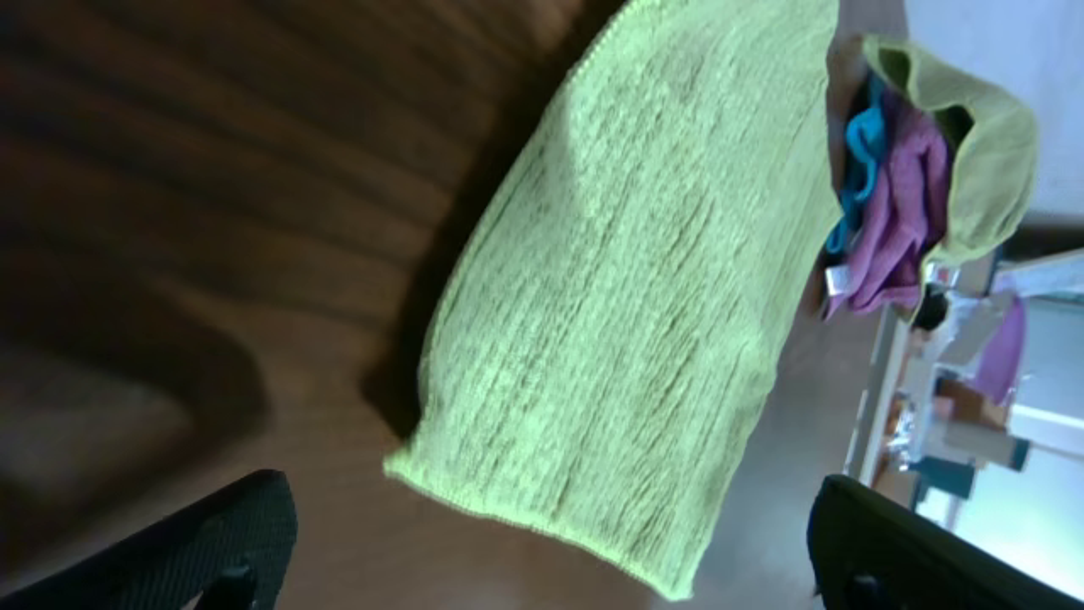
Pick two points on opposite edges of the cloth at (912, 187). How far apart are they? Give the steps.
True size ~ 16.0 cm
Endpoints: (873, 309), (934, 122)
Size in the image = sqrt((934 - 873)**2 + (309 - 122)**2) = 197 px
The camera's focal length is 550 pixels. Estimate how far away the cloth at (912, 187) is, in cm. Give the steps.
Depth = focal length * true size / size in the image = 550 * 16.0 / 197 = 44.7 cm
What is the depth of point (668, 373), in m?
0.245
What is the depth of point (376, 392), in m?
0.130
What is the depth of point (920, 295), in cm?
46.6
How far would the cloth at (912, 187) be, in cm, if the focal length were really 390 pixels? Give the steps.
Depth = focal length * true size / size in the image = 390 * 16.0 / 197 = 31.7 cm
